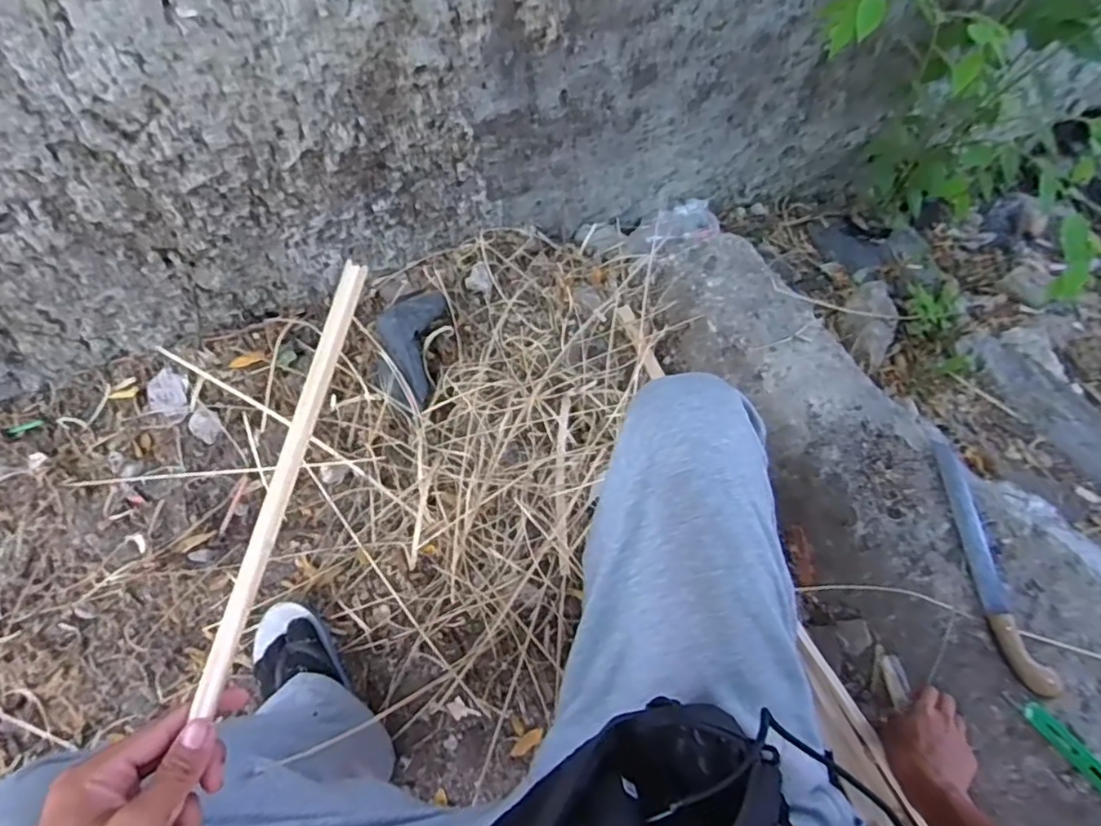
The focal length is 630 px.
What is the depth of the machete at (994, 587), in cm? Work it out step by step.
Opposite edges: (933, 432), (1054, 698)
Real size ≈ 37.1 cm
Size in the image = sqrt((1054 - 933)^2 + (698 - 432)^2) = 292 px
Depth = focal length * real size / size in the image = 630 * 37.1 / 292 = 80.0 cm
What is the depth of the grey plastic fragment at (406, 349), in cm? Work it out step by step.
Opposite edges: (428, 290), (404, 407)
Real size ≈ 18.3 cm
Size in the image = sqrt((428 - 404)^2 + (407 - 290)^2) = 119 px
Depth = focal length * real size / size in the image = 630 * 18.3 / 119 = 96.9 cm
